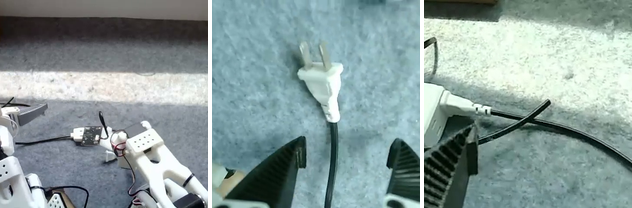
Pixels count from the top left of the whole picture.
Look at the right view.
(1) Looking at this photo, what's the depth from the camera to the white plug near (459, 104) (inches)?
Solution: 9.3 in
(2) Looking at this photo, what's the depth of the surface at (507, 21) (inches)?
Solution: 11.6 in
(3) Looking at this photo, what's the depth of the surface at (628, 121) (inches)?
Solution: 9.3 in
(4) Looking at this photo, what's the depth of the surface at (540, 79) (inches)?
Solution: 10.3 in
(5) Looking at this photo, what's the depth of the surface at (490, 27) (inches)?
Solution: 11.6 in
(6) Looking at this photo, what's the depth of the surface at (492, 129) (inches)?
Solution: 9.7 in
